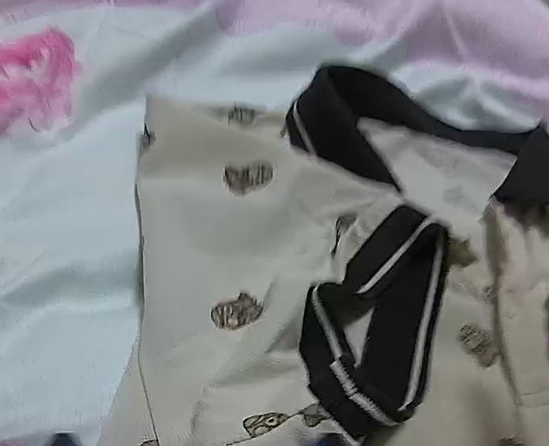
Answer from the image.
the surface at x=29, y=57 depth from viewpoint - 22.1 centimetres
measured depth of the surface at x=363, y=46 - 29.9 centimetres
farther-by the surface at x=363, y=143 vs the surface at x=383, y=382 - 6.4 centimetres
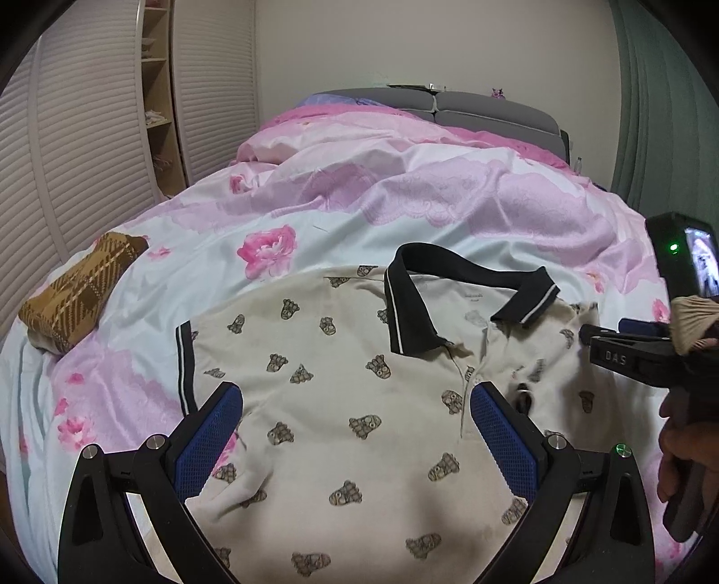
the surface at x=331, y=533 depth from viewpoint - 12.8 centimetres
measured depth of the surface at x=486, y=117 - 128.4 centimetres
